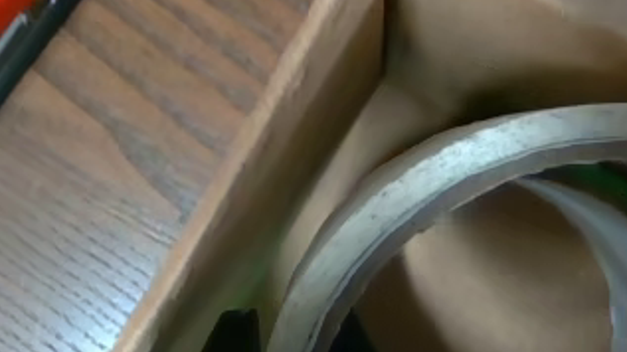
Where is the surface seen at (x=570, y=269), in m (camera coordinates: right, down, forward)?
(0.068, 0.025, 0.175)

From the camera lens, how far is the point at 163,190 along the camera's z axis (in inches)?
7.35

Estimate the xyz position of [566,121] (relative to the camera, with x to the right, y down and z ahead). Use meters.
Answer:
(0.031, -0.007, 0.079)

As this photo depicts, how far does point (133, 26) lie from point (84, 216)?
58 mm

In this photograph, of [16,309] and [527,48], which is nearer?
[527,48]

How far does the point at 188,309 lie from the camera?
94mm

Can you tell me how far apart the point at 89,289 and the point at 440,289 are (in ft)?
0.33

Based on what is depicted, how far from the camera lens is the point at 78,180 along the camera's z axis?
7.44 inches

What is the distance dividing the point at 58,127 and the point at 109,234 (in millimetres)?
36

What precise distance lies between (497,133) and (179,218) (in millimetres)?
124

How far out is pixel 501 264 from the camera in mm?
177

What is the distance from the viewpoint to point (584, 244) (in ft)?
0.57

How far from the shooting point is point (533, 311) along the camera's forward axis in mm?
176

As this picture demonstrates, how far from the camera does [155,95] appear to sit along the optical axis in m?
0.19

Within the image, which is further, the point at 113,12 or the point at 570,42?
the point at 113,12

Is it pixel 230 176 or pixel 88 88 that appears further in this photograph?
pixel 88 88

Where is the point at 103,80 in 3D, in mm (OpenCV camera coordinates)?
(-62, -29, 188)

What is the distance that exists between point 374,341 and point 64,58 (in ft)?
0.40

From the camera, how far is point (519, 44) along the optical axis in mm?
99

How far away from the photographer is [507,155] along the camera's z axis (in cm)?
8.1

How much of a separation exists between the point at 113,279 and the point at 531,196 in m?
0.12
